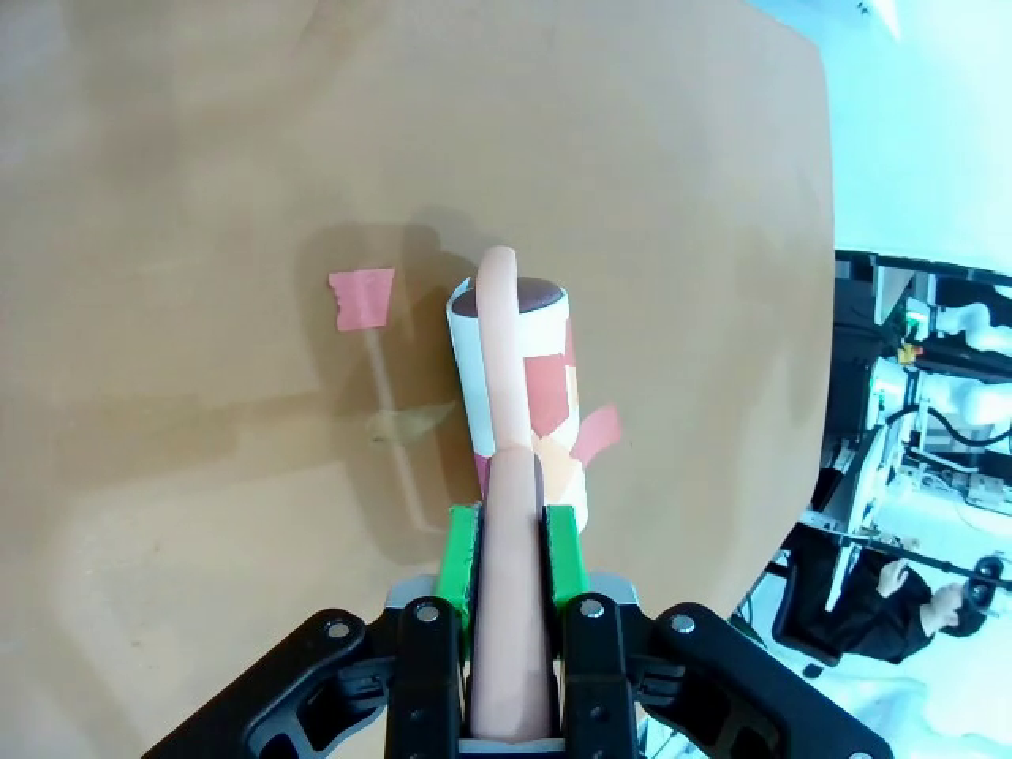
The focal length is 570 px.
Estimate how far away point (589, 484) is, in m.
0.300
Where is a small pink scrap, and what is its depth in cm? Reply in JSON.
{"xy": [361, 294], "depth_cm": 18.5}
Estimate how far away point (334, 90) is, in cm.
16.2
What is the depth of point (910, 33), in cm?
77.1
